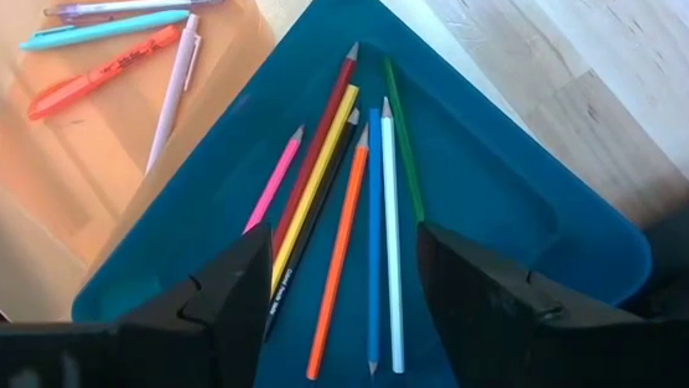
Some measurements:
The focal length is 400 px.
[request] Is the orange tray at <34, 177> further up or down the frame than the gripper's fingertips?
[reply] Up.
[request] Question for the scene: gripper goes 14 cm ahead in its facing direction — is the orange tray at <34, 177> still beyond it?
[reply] Yes.
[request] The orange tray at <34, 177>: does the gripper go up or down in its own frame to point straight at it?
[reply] Down.
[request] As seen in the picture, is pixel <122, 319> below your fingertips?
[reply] Yes.
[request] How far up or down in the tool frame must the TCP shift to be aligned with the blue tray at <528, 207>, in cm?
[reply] Down by 4.8 cm.
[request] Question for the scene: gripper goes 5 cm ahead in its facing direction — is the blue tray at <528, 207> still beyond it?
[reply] Yes.
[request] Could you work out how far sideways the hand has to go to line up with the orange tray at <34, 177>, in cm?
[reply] Left by 23.0 cm.
